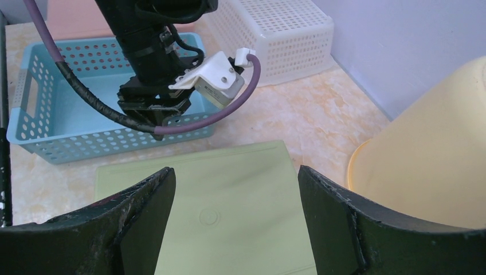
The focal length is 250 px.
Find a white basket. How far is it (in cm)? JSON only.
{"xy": [282, 28], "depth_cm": 51.3}
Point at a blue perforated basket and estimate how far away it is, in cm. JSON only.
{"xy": [58, 128], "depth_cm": 42.8}
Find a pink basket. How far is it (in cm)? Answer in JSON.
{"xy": [76, 22], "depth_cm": 48.4}
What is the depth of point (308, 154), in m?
0.47
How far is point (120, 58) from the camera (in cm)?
48.7
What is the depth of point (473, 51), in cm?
41.4
